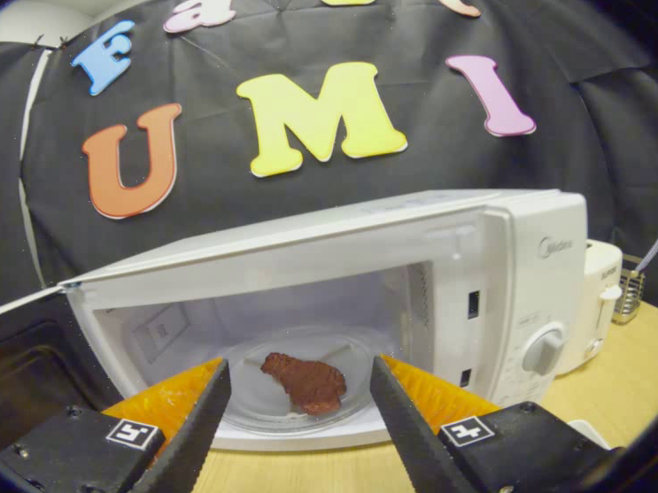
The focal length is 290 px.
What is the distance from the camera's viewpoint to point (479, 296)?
0.174 metres

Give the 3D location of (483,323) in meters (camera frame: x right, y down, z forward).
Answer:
(0.114, 0.061, 0.178)

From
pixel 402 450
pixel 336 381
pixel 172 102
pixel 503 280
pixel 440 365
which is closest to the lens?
pixel 402 450

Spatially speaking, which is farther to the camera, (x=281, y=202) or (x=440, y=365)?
(x=281, y=202)

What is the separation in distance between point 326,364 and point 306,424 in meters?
0.102

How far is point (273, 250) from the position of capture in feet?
0.534

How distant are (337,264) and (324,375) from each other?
0.207 metres

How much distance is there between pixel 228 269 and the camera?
0.537 feet

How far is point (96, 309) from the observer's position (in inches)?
6.49

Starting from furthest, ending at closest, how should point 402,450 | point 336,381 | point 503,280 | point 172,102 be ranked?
point 172,102, point 336,381, point 503,280, point 402,450

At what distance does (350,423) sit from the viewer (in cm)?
22.5

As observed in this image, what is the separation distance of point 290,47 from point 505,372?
82.0 centimetres

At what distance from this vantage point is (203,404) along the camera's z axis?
9.2 centimetres

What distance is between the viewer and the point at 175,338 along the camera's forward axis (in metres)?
0.319

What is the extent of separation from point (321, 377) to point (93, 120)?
0.913m

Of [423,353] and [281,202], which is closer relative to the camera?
[423,353]

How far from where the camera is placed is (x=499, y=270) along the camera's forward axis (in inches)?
6.13

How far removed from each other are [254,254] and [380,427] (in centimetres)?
21.5

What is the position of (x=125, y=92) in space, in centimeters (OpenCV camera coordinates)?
(-54.5, -50.4, 52.4)

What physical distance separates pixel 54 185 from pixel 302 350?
0.883 meters

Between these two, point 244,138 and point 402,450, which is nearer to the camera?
point 402,450

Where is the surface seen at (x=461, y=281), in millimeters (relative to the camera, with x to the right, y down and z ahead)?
(88, 25, 172)

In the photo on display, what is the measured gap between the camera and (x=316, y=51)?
563 millimetres
